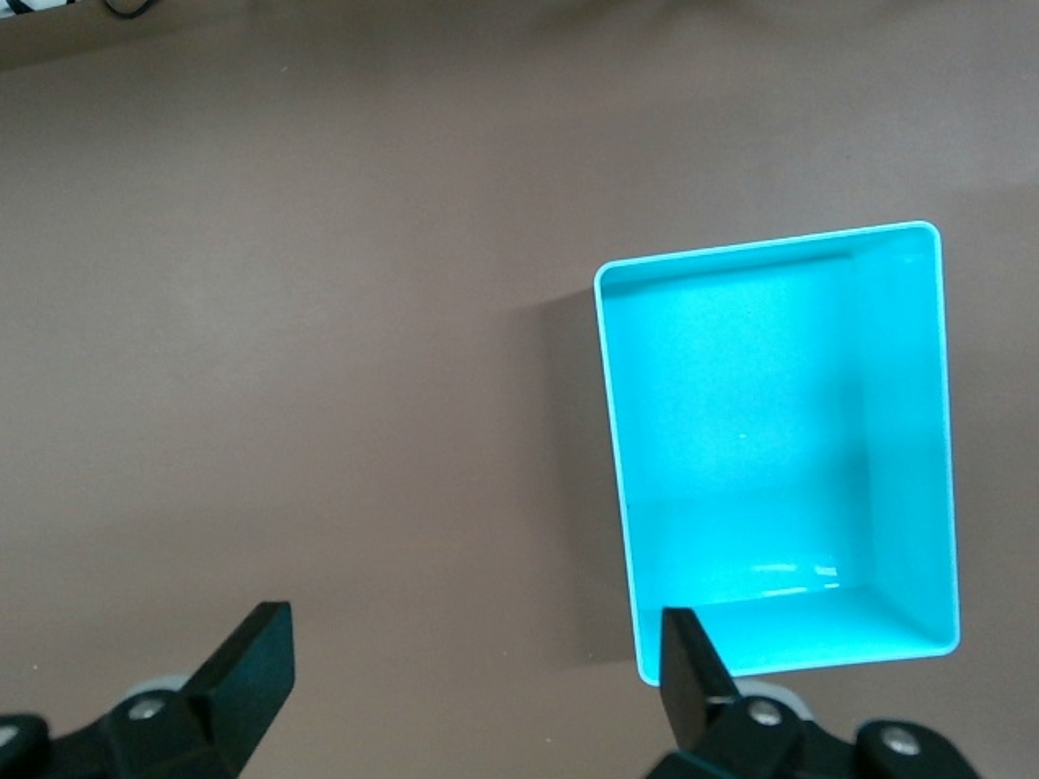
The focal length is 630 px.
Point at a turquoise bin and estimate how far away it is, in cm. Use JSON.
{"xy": [776, 382], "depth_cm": 54.9}
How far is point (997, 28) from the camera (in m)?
0.514
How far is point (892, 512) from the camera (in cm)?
52.2
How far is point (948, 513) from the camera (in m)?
0.449
